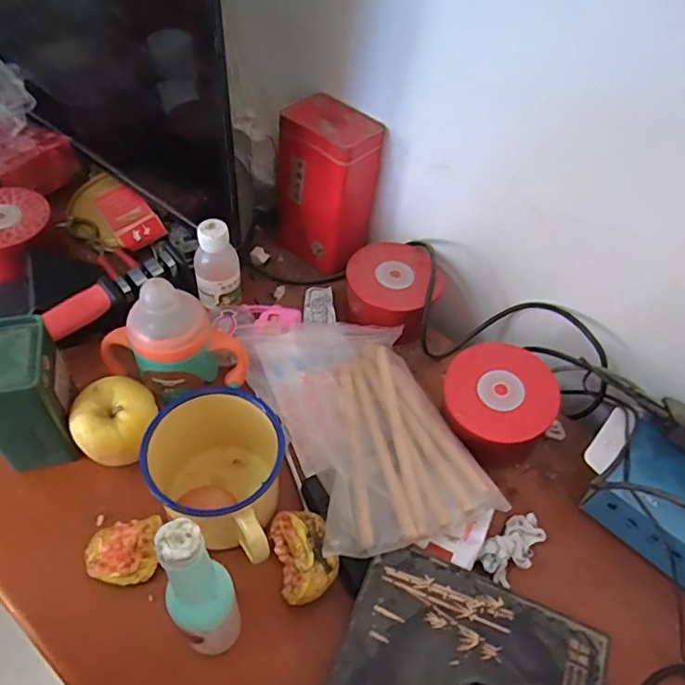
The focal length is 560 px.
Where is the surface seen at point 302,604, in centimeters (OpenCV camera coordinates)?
(-3.2, 20.6, 43.9)

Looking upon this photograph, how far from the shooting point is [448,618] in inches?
16.68

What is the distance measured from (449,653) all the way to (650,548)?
0.708 ft

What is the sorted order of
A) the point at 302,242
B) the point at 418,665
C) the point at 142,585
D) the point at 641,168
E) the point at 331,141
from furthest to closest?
the point at 302,242
the point at 331,141
the point at 641,168
the point at 142,585
the point at 418,665

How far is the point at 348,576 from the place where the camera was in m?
0.459

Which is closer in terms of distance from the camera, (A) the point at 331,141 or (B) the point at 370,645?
(B) the point at 370,645

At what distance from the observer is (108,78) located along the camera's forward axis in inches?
34.12

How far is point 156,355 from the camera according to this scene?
1.580ft

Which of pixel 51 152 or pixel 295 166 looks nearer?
pixel 295 166

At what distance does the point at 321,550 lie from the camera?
0.436 m

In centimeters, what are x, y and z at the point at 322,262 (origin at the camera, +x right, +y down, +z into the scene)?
(-2.5, -10.0, 69.5)

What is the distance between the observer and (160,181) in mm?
810

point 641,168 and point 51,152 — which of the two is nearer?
point 641,168

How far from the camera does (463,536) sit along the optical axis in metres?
0.485

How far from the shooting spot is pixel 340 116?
1.999ft

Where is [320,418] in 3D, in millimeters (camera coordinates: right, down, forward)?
(-21, 74, 545)

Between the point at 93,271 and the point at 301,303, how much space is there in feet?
0.834

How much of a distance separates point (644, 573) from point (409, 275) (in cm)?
36.5

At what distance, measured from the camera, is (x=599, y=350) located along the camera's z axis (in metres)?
0.571

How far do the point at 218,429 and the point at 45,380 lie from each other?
0.515ft

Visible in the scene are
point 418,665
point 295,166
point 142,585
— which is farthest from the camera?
point 295,166

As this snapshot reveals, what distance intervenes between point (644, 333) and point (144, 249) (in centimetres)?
57.9

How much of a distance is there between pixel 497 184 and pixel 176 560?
1.525 feet
